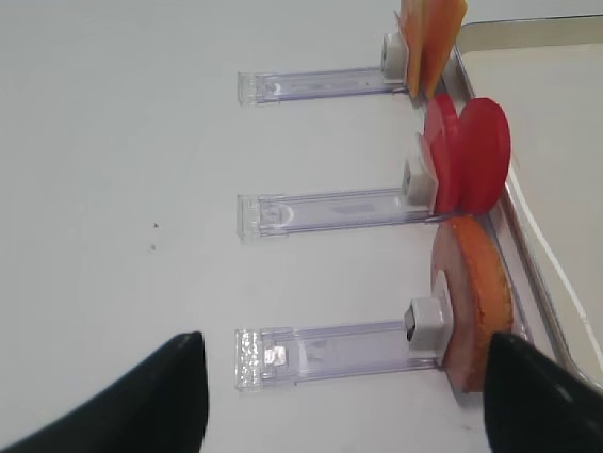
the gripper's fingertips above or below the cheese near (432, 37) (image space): Below
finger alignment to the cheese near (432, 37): Right by 75 millimeters, up by 62 millimeters
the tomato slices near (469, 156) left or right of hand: Right
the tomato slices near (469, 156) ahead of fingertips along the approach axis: 241 millimeters
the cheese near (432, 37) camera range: 423 millimeters
